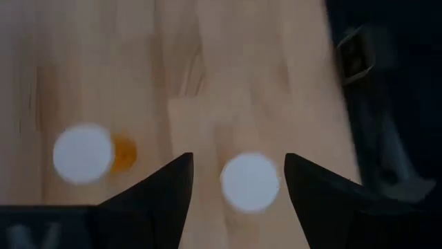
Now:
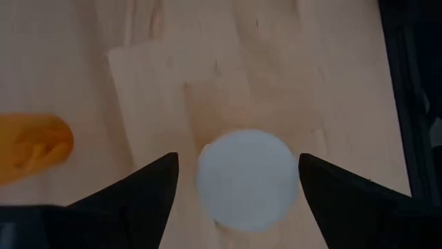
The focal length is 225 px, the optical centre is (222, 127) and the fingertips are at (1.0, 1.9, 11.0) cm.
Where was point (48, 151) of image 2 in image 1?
[124, 158]
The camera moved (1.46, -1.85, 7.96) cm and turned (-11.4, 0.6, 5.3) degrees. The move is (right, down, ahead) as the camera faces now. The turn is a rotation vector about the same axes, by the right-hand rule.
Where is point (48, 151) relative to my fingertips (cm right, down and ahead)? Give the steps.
Same point in image 1: (124, 158)
Lens distortion: small
Without the rotation = (124, 158) rotated by (11.4, -0.6, -5.3) degrees = (124, 122)
Disparity in x = 124 - 48 = 76 px
Pixels from centre = 124 - 222 = -98 px
Depth = (focal length * move right - pixels from centre * move ahead) / disparity = (225 * 1.46 - (-98) * 7.96) / 76 = (328.5 - (-780.08)) / 76 = 1108.58 / 76 = 14.6 cm
Right of the camera ≈ -11.5 cm
Down from the camera ≈ 1.6 cm
From the fingertips = (right, down, depth) - fingertips = (-11.5, 1.6, 14.6) - (1.0, 1.9, 11.0) = (-12.5, -0.3, 3.6) cm
Between the fingers? no
